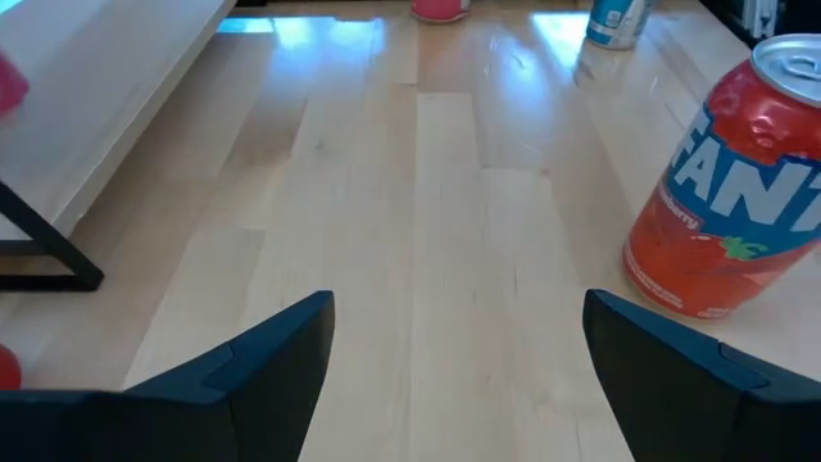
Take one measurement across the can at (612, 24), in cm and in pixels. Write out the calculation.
Actual size ~ 5.1 cm
Endpoints: (588, 24), (644, 24)
Apparent size = 644 - 588 = 56 px
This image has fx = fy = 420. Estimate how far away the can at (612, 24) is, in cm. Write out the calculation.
Distance from the camera = focal length * actual size / apparent size = 420 * 5.1 / 56 = 38.2 cm
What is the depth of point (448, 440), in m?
0.181
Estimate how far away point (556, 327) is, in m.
0.216
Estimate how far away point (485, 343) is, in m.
0.210
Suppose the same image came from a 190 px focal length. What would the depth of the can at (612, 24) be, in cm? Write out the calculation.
Distance from the camera = focal length * actual size / apparent size = 190 * 5.1 / 56 = 17.3 cm
